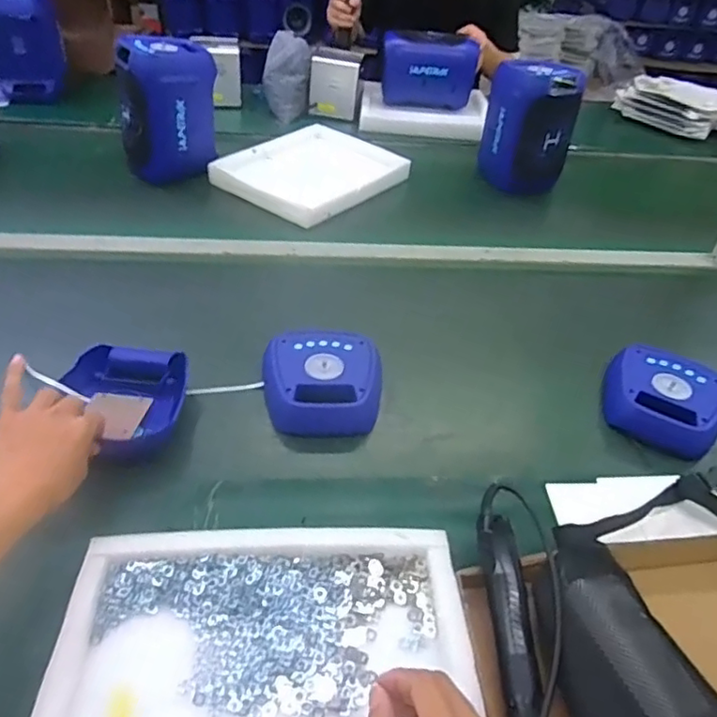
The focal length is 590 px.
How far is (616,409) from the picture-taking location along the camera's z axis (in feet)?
2.650

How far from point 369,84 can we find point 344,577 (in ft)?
4.672

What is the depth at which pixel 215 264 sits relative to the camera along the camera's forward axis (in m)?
1.057

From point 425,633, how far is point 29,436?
0.418 m

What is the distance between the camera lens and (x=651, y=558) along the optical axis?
0.656 m

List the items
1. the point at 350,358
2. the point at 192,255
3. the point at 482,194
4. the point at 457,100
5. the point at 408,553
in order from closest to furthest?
1. the point at 408,553
2. the point at 350,358
3. the point at 192,255
4. the point at 482,194
5. the point at 457,100

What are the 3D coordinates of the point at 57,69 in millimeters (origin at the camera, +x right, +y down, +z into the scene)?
(-737, -708, 1451)

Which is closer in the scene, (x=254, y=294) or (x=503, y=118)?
(x=254, y=294)

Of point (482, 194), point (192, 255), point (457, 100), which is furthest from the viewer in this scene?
point (457, 100)

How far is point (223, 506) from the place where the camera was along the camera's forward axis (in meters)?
0.661

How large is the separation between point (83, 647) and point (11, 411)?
24.0 cm

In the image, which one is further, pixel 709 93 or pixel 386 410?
pixel 709 93

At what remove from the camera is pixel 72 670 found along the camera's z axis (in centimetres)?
49.5

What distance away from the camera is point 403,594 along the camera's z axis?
0.578 metres

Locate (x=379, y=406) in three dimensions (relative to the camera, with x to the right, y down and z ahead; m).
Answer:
(0.029, 0.066, 0.809)

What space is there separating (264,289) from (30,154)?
0.626m

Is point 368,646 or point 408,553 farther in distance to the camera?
point 408,553

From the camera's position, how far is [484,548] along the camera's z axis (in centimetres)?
59.7

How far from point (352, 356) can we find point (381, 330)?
17.7 cm

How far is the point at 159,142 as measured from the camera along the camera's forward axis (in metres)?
1.161

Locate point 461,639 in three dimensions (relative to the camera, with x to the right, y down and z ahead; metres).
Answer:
(0.093, 0.254, 0.535)

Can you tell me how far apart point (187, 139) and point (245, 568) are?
0.919 meters

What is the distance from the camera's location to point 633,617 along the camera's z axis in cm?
56.4
